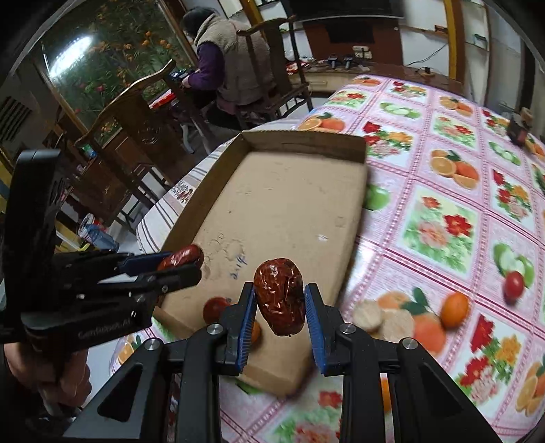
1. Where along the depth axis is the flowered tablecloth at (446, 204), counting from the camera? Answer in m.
0.200 meters.
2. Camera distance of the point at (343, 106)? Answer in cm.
36.9 centimeters.
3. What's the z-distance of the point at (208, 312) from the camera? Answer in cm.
19.1 centimeters.
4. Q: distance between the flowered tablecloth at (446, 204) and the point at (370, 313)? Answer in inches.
6.9 inches.
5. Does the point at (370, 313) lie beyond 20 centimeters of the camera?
No.
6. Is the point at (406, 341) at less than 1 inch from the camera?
No.
